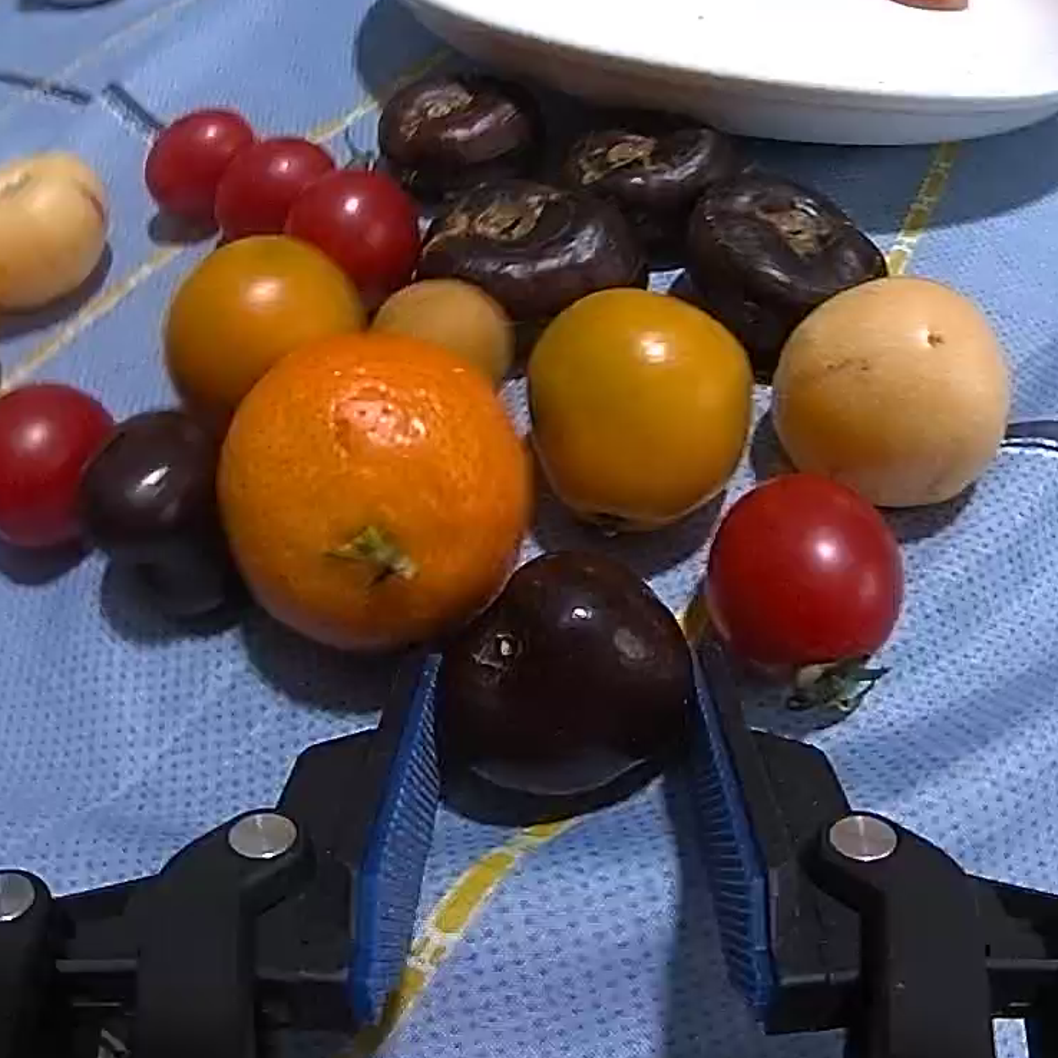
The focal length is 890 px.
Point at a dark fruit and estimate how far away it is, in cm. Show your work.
Pixel: (532, 244)
Edge pixels: (427, 233), (647, 275)
Apparent span = sqrt((647 - 427)^2 + (275 - 233)^2) = 224 px
Actual span ≈ 4.6 cm
Depth = focal length * actual span / apparent span = 890 * 4.6 / 224 = 18.3 cm
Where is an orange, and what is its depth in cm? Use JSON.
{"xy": [373, 463], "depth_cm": 11.0}
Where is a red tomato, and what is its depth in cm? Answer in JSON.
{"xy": [30, 445], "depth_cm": 13.3}
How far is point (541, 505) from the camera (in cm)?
15.2
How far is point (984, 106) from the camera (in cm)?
18.1
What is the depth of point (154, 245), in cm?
20.7
